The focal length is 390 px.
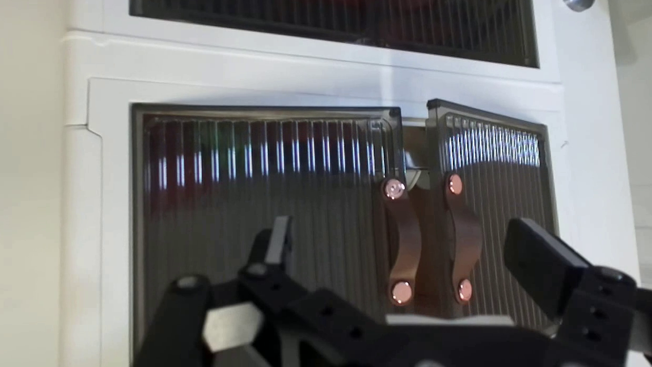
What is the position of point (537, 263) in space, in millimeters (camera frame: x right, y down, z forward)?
(75, 29, 137)

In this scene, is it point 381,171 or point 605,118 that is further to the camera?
point 605,118

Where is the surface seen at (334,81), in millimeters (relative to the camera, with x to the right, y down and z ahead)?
(7, -84, 320)

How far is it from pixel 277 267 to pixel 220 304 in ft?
0.065

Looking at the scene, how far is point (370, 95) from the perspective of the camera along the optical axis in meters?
0.330

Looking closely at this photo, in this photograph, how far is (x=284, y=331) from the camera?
0.316 ft

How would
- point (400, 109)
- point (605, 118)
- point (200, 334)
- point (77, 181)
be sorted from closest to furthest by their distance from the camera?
1. point (200, 334)
2. point (77, 181)
3. point (400, 109)
4. point (605, 118)

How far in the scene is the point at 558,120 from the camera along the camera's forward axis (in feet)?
1.355

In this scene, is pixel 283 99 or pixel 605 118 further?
pixel 605 118

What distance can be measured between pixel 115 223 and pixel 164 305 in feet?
0.591

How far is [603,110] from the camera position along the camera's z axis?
72.8cm

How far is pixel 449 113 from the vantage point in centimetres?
33.2

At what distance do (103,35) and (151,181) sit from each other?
102 mm

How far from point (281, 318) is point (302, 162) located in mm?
208

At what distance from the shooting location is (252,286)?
4.25 inches

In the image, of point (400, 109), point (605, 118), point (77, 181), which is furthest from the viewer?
point (605, 118)

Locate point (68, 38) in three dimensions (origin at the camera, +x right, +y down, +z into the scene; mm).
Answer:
(-167, -94, 251)

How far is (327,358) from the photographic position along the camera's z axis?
0.277 ft

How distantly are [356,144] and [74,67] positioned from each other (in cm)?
20.1

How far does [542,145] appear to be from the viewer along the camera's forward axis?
1.310ft

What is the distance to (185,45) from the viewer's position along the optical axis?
0.918 ft

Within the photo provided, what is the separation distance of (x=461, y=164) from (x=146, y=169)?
0.250 meters

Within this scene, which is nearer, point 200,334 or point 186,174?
point 200,334
